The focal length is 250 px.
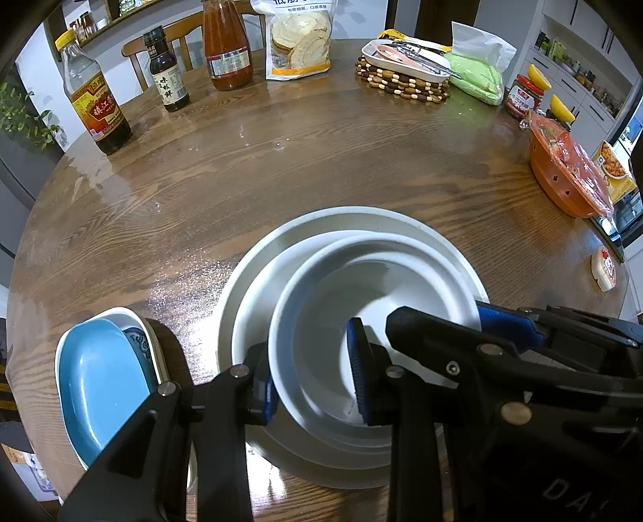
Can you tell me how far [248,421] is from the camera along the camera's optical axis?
6.4 cm

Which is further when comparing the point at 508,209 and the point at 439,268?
the point at 508,209

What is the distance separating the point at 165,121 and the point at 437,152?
1.251 ft

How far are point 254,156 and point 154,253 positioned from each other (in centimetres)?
13.6

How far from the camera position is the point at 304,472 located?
0.075m

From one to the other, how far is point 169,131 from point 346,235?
317mm

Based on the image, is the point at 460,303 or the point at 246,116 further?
the point at 246,116

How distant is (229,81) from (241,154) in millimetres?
182

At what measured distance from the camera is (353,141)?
238 millimetres

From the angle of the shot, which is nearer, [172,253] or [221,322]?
[221,322]

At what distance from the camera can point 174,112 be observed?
28.4 centimetres

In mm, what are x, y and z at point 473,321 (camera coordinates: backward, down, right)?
(-85, 24, 62)

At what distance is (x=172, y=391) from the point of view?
0.062 metres

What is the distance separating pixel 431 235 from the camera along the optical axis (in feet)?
0.402

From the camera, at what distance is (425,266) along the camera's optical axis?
101 millimetres

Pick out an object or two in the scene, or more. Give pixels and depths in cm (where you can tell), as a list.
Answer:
- large plate (257,261): 11.7 cm
- table (322,161): 22.4 cm
- wider white dish (257,317): 10.3 cm
- white bowl (330,305)
- blue dish (101,382)

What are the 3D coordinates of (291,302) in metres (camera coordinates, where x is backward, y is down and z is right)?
(-0.085, 0.014, -0.011)

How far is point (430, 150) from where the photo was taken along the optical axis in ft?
0.781
